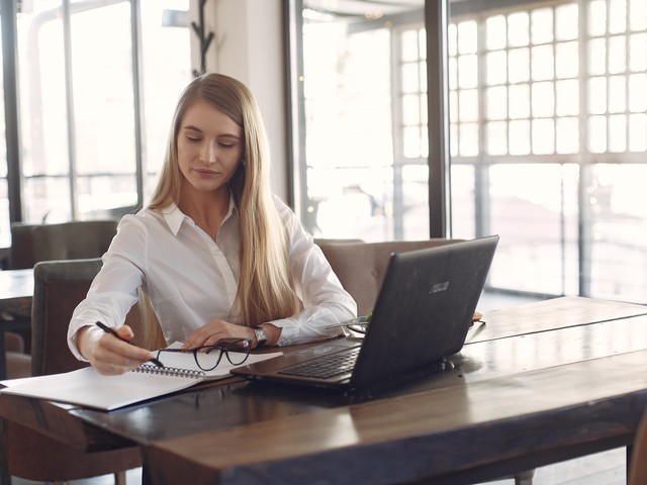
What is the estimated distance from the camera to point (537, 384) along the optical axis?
4.70ft

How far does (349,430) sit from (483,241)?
0.52 m

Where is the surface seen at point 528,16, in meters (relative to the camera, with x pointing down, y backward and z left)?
(-0.84, -3.37, -0.76)

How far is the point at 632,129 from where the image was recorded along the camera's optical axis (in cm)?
305

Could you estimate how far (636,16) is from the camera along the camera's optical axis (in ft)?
9.91

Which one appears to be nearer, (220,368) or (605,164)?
(220,368)

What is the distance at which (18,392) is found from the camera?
1450 mm

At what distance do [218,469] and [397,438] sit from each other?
0.25m

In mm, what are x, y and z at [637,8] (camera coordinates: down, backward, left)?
(-781, -3020, -1048)

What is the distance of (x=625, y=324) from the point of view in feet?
6.60

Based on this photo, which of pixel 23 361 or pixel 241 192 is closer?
pixel 241 192

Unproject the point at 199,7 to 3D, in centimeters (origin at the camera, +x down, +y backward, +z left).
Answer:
(-130, -500, 68)

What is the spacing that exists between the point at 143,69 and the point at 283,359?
4.57 meters

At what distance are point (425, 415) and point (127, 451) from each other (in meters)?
1.15

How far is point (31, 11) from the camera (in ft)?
21.0

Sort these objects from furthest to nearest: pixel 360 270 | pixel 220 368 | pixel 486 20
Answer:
pixel 486 20 → pixel 360 270 → pixel 220 368

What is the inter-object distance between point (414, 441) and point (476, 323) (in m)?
0.97

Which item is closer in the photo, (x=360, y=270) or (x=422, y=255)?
(x=422, y=255)

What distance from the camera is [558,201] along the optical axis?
3336mm

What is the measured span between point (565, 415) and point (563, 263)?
7.04 feet

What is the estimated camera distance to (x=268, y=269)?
6.86 ft

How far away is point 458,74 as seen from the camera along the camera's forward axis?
3.77 metres

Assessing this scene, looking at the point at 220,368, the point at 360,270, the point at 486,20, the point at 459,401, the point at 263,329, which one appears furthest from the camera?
the point at 486,20
